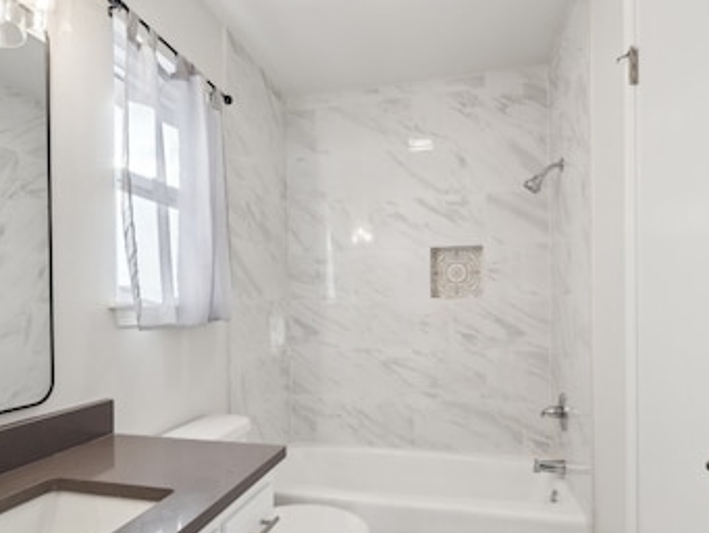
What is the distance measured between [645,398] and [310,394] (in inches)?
82.4

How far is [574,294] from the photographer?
7.46ft

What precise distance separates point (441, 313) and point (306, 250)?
916 millimetres

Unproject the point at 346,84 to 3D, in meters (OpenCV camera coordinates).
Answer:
(-0.07, -1.08, 3.15)

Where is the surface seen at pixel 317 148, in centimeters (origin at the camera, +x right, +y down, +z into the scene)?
(-25, -73, 326)

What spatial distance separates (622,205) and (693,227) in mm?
456

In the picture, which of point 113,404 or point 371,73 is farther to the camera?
point 371,73

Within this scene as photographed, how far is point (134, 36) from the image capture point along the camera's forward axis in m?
1.66

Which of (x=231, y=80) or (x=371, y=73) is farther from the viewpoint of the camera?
(x=371, y=73)

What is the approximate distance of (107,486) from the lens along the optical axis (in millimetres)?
1020

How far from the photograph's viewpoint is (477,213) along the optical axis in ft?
9.95

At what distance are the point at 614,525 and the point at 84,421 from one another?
5.61 feet

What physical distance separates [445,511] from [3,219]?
196cm

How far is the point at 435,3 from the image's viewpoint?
2333 mm

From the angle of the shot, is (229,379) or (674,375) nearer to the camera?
(674,375)

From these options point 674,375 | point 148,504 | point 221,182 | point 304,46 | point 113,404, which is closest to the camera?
point 148,504

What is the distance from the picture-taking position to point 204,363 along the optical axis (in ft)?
6.92

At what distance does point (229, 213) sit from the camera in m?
2.47

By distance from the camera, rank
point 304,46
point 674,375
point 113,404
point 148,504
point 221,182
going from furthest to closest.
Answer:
point 304,46, point 221,182, point 113,404, point 674,375, point 148,504

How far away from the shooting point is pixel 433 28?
8.34 ft

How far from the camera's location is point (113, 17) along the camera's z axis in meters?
1.61

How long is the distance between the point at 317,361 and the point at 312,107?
1593mm

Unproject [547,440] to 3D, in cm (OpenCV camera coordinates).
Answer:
(105, 97, 285)
